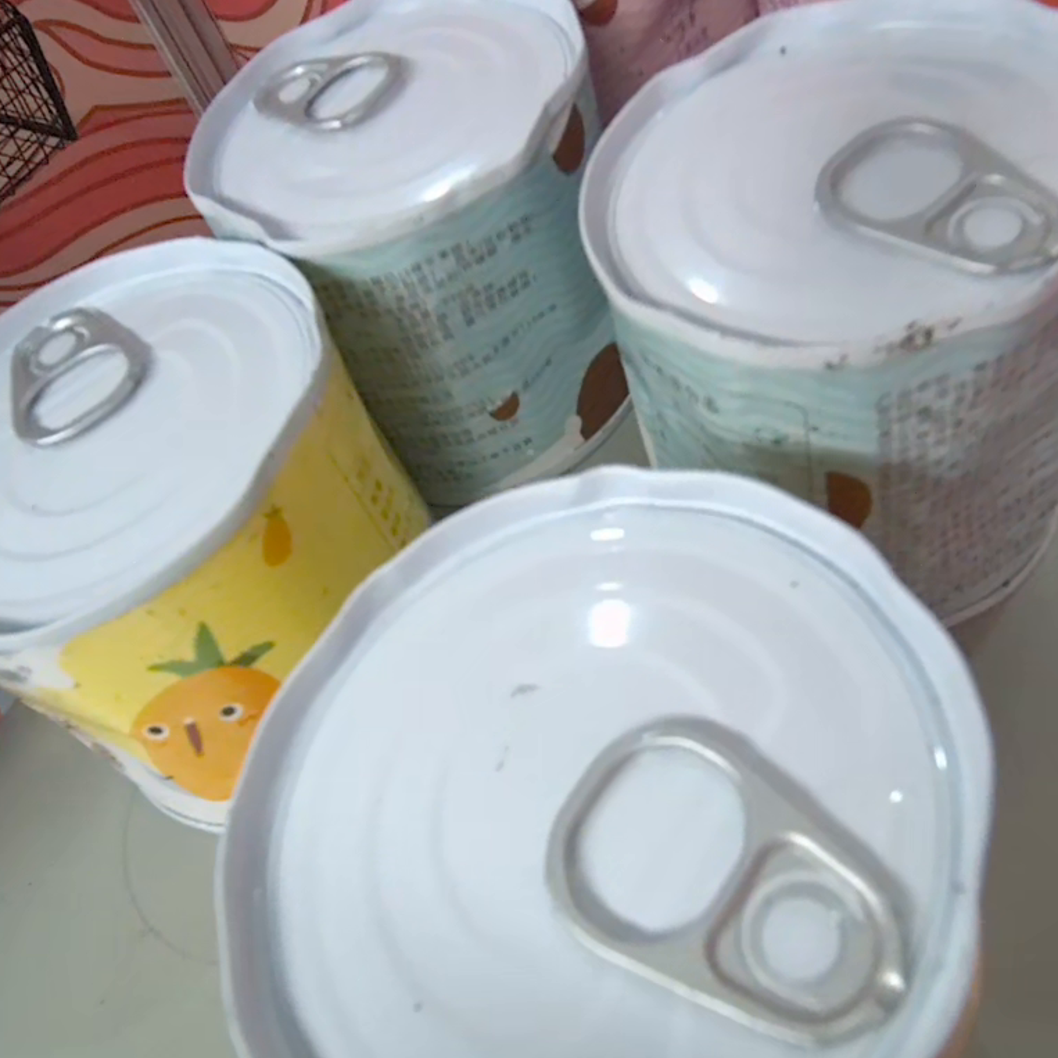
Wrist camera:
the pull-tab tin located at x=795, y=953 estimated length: 3.2cm
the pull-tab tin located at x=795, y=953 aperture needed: 2.0cm
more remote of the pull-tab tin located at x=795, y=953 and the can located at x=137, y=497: the can
